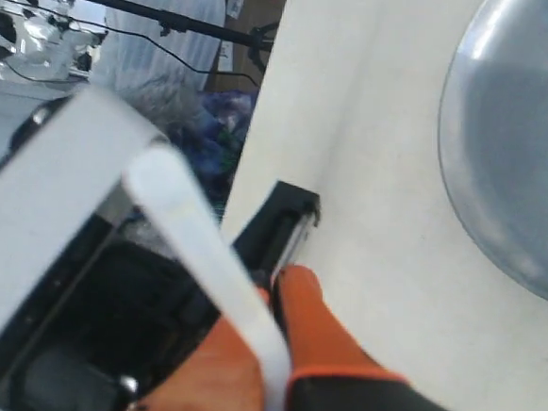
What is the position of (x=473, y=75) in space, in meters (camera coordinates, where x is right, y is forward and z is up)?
(0.159, 0.368, 0.103)

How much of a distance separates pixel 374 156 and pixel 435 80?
0.325 ft

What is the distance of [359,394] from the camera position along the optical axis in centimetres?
6.7

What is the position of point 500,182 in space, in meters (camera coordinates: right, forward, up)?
(0.164, 0.342, 0.017)

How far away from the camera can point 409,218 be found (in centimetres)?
42.8

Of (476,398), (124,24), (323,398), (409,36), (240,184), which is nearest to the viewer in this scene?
(323,398)

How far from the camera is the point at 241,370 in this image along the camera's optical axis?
7.5 cm

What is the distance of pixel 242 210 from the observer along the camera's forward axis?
0.81 metres

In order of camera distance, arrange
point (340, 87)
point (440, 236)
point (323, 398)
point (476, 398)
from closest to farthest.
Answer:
point (323, 398), point (476, 398), point (440, 236), point (340, 87)

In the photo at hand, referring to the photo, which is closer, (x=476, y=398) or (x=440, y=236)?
(x=476, y=398)

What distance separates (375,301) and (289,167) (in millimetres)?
262

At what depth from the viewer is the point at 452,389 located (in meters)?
0.37

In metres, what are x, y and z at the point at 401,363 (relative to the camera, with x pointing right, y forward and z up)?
(0.111, 0.419, -0.138)

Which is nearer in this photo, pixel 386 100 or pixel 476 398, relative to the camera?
pixel 476 398

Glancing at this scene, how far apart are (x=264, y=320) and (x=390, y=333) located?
0.38 meters

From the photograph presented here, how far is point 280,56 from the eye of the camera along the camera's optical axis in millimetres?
738

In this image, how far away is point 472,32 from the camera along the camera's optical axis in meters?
0.37

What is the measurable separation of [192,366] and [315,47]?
613mm

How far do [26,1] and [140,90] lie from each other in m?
1.22

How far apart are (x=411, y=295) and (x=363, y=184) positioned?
13.3 centimetres

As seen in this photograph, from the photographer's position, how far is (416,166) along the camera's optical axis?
428 millimetres

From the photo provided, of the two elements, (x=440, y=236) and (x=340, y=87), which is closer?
(x=440, y=236)

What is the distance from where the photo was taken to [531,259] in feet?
1.02
